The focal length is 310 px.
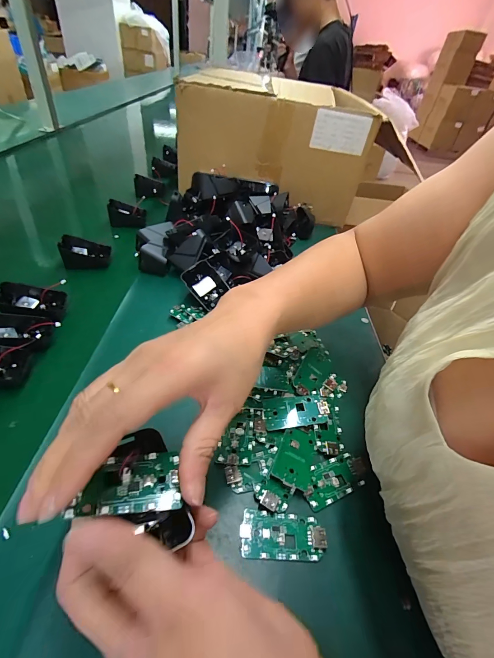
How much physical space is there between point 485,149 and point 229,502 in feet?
1.018

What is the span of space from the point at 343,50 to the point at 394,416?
5.409 feet

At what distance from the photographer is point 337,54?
128.2 cm

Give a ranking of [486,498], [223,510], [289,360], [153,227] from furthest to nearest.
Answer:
[153,227] → [289,360] → [223,510] → [486,498]

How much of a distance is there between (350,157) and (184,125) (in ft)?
1.029

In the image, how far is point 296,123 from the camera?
563mm

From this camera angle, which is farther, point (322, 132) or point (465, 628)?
point (322, 132)

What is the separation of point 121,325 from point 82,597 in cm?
28.6

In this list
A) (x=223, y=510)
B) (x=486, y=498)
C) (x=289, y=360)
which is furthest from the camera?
(x=289, y=360)

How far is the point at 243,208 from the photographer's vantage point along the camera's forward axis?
0.517 metres

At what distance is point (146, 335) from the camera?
0.384 meters

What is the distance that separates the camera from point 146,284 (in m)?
0.453

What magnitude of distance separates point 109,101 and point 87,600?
250.7cm

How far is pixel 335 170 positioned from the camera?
0.615 m

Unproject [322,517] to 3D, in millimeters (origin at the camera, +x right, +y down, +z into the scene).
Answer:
(60, 150, 251)

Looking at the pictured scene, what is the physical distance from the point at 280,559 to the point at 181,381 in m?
0.167

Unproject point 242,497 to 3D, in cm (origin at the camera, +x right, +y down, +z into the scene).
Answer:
(-0.4, 13.8, 25.7)

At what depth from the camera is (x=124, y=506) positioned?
15.9 cm

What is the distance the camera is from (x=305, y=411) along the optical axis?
0.997 feet

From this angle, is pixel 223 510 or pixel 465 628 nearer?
pixel 465 628

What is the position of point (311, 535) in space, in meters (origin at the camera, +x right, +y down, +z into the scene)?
(0.049, 0.157, 0.239)

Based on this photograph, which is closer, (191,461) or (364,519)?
(191,461)

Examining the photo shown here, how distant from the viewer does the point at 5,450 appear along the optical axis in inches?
12.20
